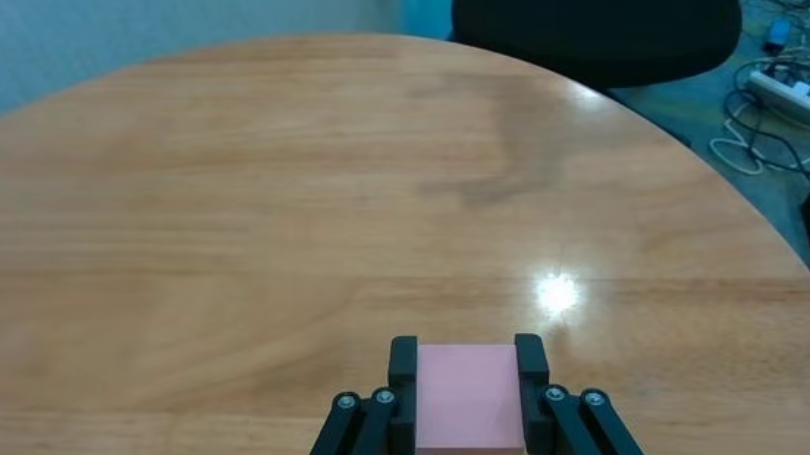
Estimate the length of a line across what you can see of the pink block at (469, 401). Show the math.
Actual span ≈ 2.8 cm
Edge pixels: (417, 404), (518, 399)
Span in the image = √((518 - 417)² + (404 - 399)²) = 101 px
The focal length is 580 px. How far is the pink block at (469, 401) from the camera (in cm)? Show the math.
Depth = focal length · actual span / span in the image = 580 · 2.8 / 101 = 16.1 cm
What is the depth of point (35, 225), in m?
0.342
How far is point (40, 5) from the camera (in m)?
0.461
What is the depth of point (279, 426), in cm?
25.5
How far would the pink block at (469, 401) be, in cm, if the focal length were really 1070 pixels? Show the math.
Depth = focal length · actual span / span in the image = 1070 · 2.8 / 101 = 29.7 cm
